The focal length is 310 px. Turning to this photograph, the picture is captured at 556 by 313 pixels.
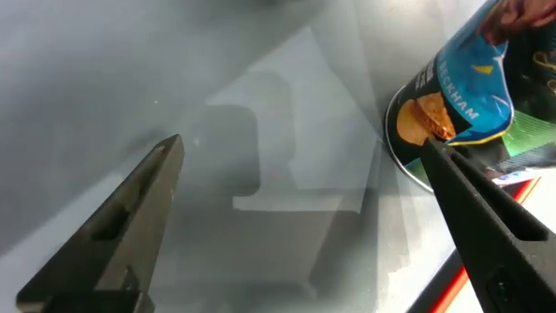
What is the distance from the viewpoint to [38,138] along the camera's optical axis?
5.84 inches

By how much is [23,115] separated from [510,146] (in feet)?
0.682

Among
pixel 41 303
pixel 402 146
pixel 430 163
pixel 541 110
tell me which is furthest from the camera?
pixel 402 146

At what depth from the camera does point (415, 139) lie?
0.443 ft

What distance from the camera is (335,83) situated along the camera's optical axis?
0.168 metres

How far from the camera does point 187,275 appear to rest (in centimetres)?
13.2

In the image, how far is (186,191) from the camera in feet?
0.474

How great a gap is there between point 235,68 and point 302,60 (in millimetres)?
38

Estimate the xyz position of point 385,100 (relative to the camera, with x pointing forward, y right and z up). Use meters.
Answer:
(0.167, 0.058, 0.030)

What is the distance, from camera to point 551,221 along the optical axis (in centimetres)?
15.4

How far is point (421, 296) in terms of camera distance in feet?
0.444

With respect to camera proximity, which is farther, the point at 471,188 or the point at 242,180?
the point at 242,180

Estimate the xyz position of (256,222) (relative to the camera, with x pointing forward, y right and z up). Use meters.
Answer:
(0.142, -0.010, -0.031)

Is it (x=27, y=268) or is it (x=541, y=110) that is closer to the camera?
(x=541, y=110)

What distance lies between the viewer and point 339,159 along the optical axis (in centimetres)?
15.4

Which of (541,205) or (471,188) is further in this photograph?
(541,205)

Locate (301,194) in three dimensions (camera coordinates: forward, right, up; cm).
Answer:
(14.7, 1.1, -1.8)

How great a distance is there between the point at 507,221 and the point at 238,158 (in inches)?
4.26

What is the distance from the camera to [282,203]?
0.476 ft

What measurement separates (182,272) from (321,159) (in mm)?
82

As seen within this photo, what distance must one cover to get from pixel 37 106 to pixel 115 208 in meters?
0.107

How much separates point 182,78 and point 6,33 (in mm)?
97

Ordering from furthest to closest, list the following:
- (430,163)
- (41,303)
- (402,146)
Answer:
(402,146), (430,163), (41,303)
